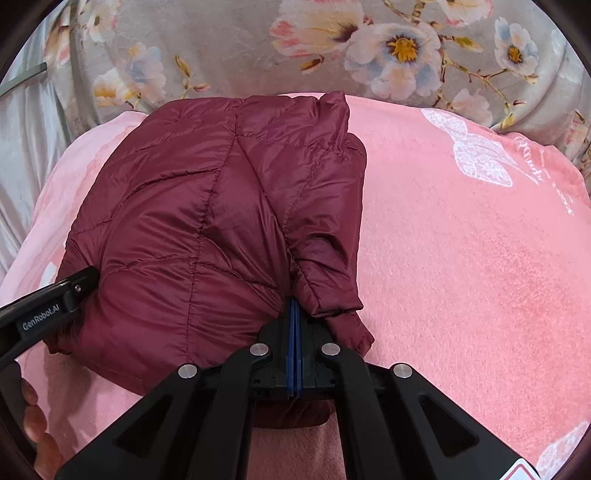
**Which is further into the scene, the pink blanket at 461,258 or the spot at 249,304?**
The pink blanket at 461,258 is the farther one.

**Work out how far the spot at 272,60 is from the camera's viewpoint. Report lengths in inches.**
About 14 in from the camera.

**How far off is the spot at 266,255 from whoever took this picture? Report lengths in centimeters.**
12 cm, roughly.

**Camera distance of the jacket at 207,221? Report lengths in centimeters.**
11 cm, roughly.

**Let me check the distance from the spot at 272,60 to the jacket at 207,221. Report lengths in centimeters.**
Best guess: 44 cm.

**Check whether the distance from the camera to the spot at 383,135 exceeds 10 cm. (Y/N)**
Y

